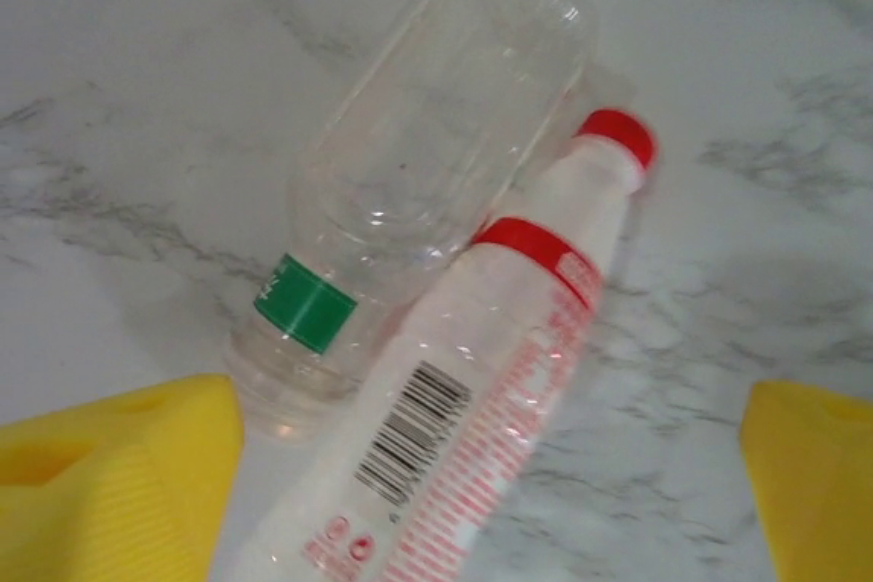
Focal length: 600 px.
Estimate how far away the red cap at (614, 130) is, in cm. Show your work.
Physical size ≈ 2.7 cm
Opposite edges: (589, 117), (654, 151)
Size in the image = √((654 - 589)² + (151 - 117)²) = 73 px
Depth = focal length · physical size / size in the image = 600 · 2.7 / 73 = 22.2 cm
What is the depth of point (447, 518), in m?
0.15
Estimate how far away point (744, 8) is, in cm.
26.9
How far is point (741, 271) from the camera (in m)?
0.24
